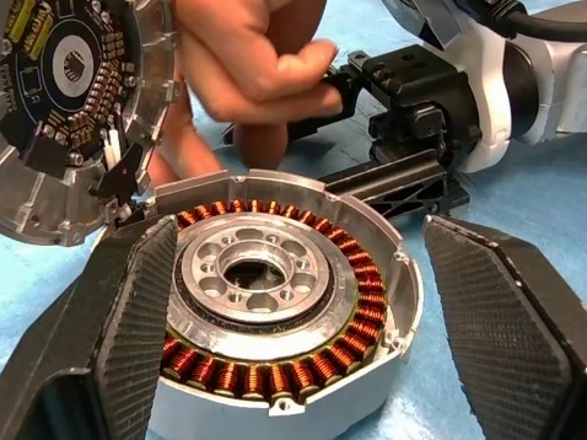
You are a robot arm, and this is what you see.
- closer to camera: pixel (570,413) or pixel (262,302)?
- Pixel (570,413)
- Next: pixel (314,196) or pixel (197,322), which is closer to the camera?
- Pixel (197,322)
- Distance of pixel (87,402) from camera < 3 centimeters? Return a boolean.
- False
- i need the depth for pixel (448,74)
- 19.8 centimeters
